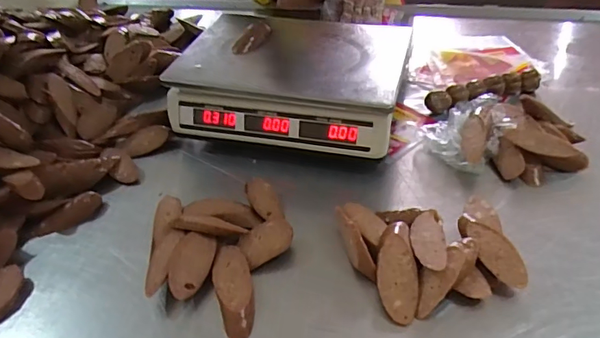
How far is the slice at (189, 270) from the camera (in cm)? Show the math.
Endpoints: (200, 233), (178, 300)
True span ≈ 7.4 cm
Span in the image = sqrt((200 - 178)^2 + (300 - 233)^2) = 71 px
Focal length ≈ 460 px
Depth = focal length * true span / span in the image = 460 * 7.4 / 71 = 47.9 cm
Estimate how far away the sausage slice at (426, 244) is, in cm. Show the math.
Endpoints: (424, 210), (437, 271)
True span ≈ 6.5 cm
Span in the image = sqrt((437 - 424)^2 + (271 - 210)^2) = 62 px
Depth = focal length * true span / span in the image = 460 * 6.5 / 62 = 48.2 cm
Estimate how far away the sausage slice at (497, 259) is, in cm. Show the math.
Endpoints: (467, 222), (525, 286)
True span ≈ 9.0 cm
Span in the image = sqrt((525 - 467)^2 + (286 - 222)^2) = 86 px
Depth = focal length * true span / span in the image = 460 * 9.0 / 86 = 48.1 cm
